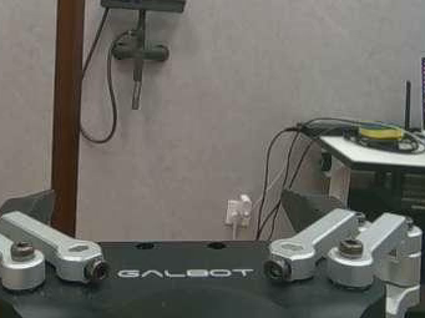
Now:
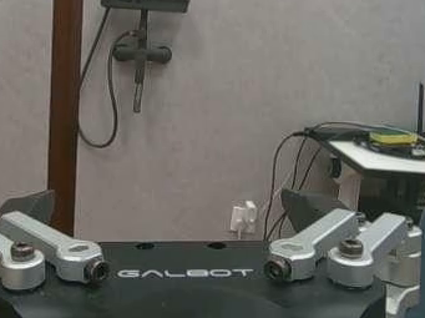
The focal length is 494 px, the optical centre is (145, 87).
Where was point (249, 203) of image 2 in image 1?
[244, 197]
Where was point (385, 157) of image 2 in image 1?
[373, 151]
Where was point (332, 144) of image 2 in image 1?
[322, 138]
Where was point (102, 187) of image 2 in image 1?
[102, 182]
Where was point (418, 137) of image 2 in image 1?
[404, 132]
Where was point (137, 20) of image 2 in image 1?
[136, 20]
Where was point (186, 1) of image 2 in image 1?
[182, 2]
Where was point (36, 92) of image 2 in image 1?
[38, 90]
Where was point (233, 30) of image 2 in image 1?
[228, 30]
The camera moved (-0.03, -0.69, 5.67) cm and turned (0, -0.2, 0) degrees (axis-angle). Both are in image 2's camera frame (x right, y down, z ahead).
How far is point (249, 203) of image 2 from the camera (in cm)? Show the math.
In image 1: (244, 197)
Lens distortion: small
With the camera's turn undone = (244, 197) rotated by (0, 0.2, 0) degrees = (246, 197)
Parallax in y = 197 - 203 = -6 px, too small to triangulate
Estimated depth ≈ 171.0 cm
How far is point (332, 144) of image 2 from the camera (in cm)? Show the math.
In image 1: (322, 138)
Lens distortion: small
With the camera's turn undone = (322, 138) rotated by (0, 0.2, 0) degrees = (324, 138)
Parallax in x = 324 - 332 = -8 px, too small to triangulate
Estimated depth ≈ 138.8 cm
